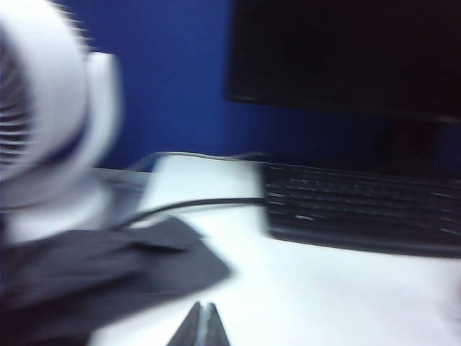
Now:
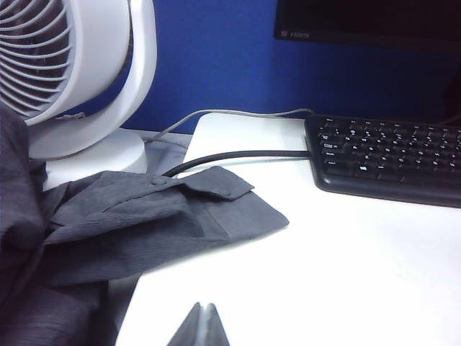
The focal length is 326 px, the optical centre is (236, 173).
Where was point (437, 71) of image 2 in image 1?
[372, 122]
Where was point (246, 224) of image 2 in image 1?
[196, 275]
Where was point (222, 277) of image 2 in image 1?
[171, 329]
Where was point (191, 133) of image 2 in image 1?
[150, 171]
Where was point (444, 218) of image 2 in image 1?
[369, 263]
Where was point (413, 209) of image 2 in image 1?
[344, 255]
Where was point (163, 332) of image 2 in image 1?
out of view
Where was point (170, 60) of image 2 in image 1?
[132, 106]
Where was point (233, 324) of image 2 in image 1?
out of view
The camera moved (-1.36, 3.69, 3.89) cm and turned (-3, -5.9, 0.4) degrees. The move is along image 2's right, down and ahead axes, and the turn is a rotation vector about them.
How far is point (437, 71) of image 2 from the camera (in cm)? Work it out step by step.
Match in image 1: (372, 122)
Lens distortion: small
Corrected for the turn = (372, 122) rotated by (3, 5.9, -0.4) degrees = (415, 100)
Disparity in y = 100 - 71 = 29 px
Pixels from centre = 100 - 173 = -73 px
Depth = (focal length * move down - pixels from centre * move ahead) / disparity = (326 * 3.69 - (-73) * 3.89) / 29 = (1202.94 - (-283.97)) / 29 = 1486.91 / 29 = 51.3 cm
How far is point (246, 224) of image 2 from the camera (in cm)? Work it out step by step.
Match in image 1: (196, 275)
Lens distortion: small
Corrected for the turn = (196, 275) rotated by (3, 5.9, -0.4) degrees = (231, 256)
Disparity in y = 256 - 224 = 32 px
Pixels from centre = 256 - 173 = 83 px
Depth = (focal length * move down - pixels from centre * move ahead) / disparity = (326 * 3.69 - 83 * 3.89) / 32 = (1202.94 - 322.87) / 32 = 880.07 / 32 = 27.5 cm
